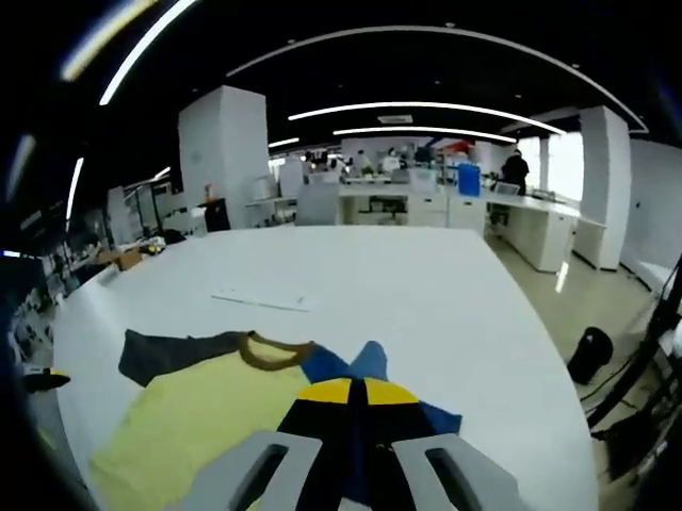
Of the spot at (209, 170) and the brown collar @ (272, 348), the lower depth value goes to the brown collar @ (272, 348).
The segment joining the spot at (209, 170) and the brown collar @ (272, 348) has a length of 9.8 feet.
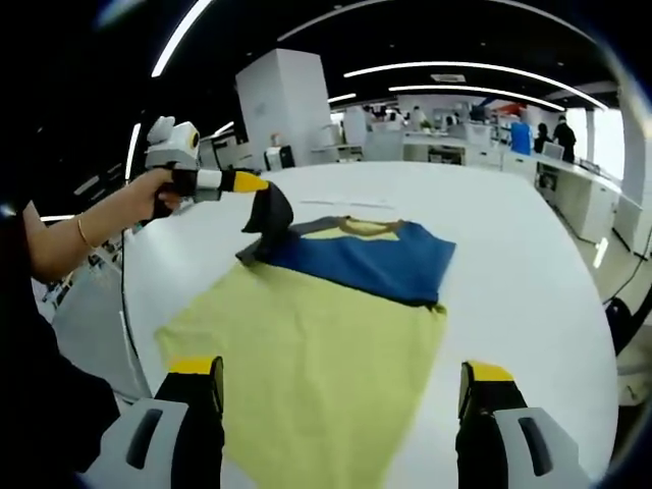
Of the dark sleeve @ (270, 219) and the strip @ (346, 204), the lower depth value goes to the dark sleeve.
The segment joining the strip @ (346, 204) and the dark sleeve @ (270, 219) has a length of 1.0 feet.
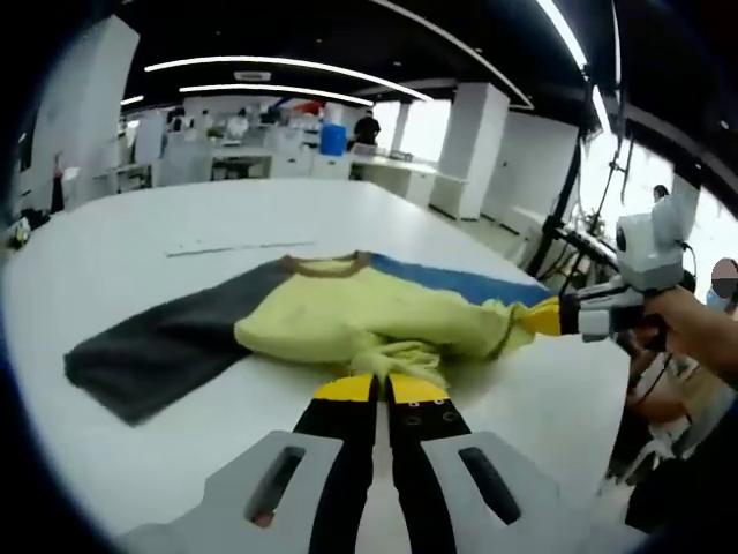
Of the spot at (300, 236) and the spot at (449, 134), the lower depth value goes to the spot at (300, 236).
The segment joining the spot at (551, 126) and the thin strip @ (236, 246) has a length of 17.1 feet.
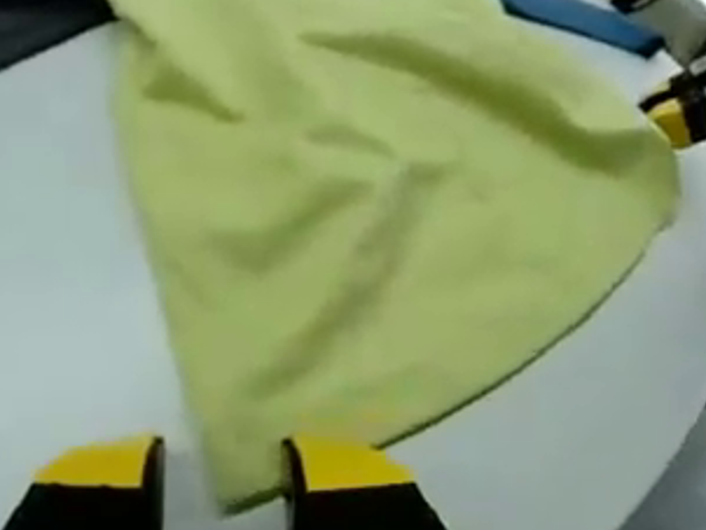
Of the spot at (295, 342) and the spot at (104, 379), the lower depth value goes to the spot at (104, 379).
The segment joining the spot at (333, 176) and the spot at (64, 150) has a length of 0.3 feet.
